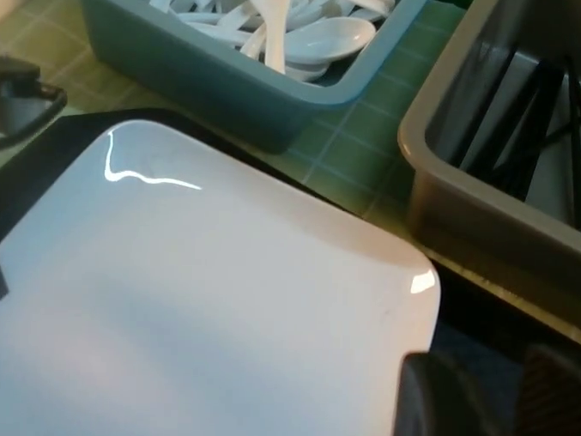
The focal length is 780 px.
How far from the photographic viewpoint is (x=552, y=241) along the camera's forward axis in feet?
1.293

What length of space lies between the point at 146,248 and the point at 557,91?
0.327 m

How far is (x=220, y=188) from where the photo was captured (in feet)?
1.575

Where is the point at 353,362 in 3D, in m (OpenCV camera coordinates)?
(0.033, 0.077, 0.424)

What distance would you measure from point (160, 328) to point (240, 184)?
10.8 cm

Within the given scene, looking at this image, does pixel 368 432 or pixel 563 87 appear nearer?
pixel 368 432

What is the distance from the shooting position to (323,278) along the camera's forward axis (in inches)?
17.92

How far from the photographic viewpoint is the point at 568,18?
1.886 feet

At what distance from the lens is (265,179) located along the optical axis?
0.480 metres

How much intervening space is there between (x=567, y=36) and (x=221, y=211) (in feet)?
0.956

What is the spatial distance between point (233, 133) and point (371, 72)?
11.0cm

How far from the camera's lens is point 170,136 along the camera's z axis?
1.599 ft

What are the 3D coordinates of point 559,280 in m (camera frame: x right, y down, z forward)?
(0.142, 0.033, 0.434)

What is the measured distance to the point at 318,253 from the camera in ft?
1.531

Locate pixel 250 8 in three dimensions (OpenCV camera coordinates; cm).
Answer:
(-2.7, -13.9, 51.3)

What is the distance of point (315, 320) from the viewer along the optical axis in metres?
0.437

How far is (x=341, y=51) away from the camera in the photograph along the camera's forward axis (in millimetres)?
511

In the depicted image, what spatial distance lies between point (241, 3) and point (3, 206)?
0.675 feet

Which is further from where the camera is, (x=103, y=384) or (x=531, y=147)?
(x=531, y=147)

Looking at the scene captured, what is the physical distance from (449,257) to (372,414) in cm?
11.8
